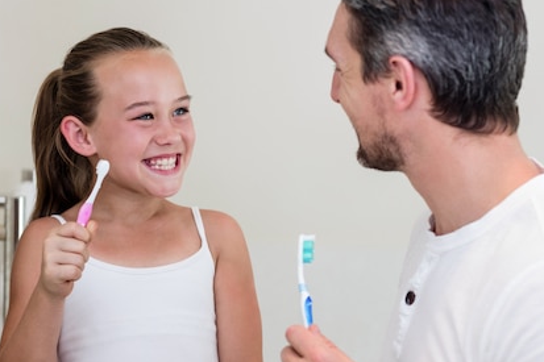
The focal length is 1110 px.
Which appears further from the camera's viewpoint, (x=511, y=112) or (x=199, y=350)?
(x=199, y=350)

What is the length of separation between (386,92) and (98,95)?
1.68ft

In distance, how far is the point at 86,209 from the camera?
4.38ft

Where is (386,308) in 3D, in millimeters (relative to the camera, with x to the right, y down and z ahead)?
(240, 268, 2325)

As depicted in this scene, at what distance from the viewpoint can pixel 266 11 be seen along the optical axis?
90.0 inches

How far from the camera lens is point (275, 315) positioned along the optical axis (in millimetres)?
2312

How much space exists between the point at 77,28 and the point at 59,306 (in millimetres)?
963

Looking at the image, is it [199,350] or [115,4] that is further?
[115,4]

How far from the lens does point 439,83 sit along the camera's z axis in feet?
3.78

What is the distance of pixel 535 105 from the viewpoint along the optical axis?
2318 millimetres

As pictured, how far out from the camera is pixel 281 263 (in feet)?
7.57

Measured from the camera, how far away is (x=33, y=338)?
1.41m

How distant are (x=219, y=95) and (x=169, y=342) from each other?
868 millimetres

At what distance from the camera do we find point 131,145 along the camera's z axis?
1515 millimetres

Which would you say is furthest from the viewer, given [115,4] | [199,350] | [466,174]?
[115,4]

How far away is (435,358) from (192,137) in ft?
1.83

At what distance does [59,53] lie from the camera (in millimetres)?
2225

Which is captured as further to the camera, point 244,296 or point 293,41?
point 293,41

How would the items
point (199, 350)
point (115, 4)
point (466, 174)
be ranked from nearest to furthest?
point (466, 174), point (199, 350), point (115, 4)

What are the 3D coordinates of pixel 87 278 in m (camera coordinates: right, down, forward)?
(-0.25, 0.13, 1.52)

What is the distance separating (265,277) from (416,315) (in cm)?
112

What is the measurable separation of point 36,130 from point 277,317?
84 centimetres

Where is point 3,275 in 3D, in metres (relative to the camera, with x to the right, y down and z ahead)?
(-0.43, 0.15, 1.80)
